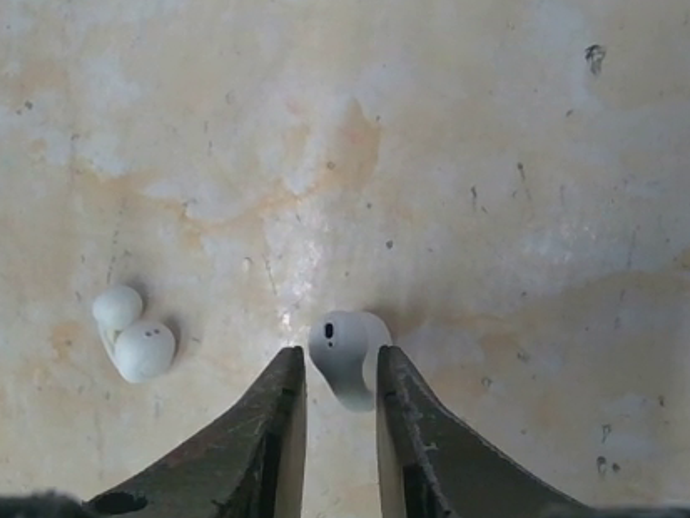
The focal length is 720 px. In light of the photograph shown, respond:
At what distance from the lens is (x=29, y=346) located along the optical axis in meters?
0.230

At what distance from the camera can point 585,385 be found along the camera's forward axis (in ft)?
0.489

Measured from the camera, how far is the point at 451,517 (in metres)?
0.068

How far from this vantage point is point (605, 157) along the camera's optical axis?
0.144m

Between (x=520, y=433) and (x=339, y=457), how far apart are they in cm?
4.7

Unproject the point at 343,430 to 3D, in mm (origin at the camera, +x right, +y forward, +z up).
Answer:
(0, 178, -42)

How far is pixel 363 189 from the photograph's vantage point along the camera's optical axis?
170 millimetres

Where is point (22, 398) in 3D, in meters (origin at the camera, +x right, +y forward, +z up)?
(-0.103, 0.233, -0.045)

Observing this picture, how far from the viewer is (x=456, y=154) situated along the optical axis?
15.9 centimetres

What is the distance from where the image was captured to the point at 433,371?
16.5 centimetres

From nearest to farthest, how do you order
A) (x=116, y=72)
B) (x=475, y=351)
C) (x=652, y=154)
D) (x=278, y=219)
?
(x=652, y=154), (x=475, y=351), (x=278, y=219), (x=116, y=72)

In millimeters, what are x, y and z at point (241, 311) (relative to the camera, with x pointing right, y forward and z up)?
(-27, 189, -14)

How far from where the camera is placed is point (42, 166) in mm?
221

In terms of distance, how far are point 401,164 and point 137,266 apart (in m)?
0.085

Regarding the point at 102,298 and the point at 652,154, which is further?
the point at 102,298

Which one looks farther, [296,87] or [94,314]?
[94,314]

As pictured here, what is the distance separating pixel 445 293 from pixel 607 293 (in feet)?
0.115

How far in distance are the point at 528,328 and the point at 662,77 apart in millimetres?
57

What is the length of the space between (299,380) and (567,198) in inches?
2.59

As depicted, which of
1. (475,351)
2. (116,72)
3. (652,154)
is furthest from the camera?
(116,72)

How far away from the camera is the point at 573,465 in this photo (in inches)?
5.95

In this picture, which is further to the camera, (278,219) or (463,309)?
(278,219)

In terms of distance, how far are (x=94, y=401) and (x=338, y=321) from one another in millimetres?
107
